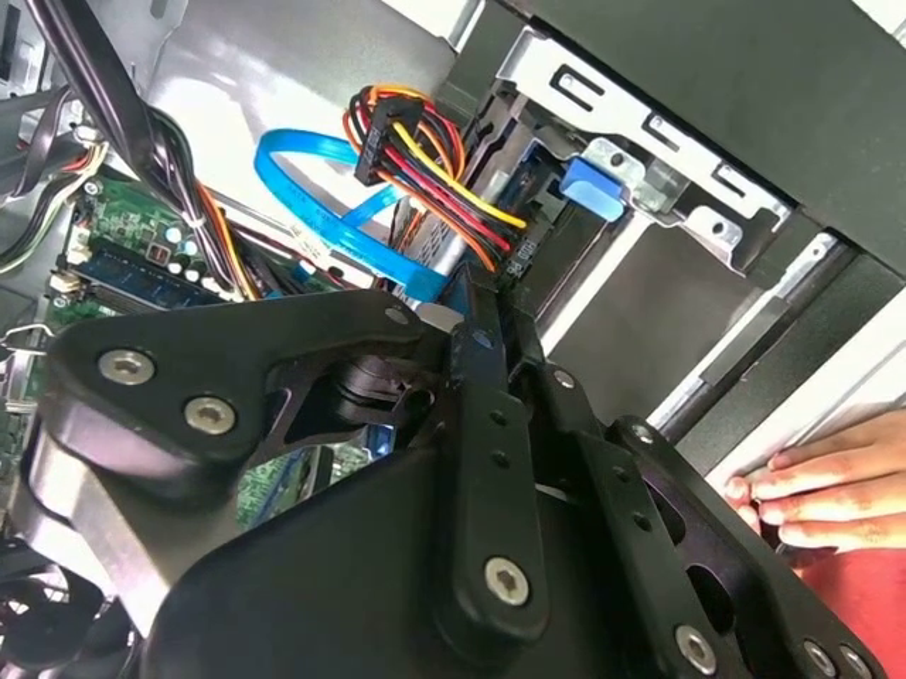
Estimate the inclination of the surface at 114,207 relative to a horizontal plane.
2°.
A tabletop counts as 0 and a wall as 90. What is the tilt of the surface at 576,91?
8°.
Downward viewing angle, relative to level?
60°.
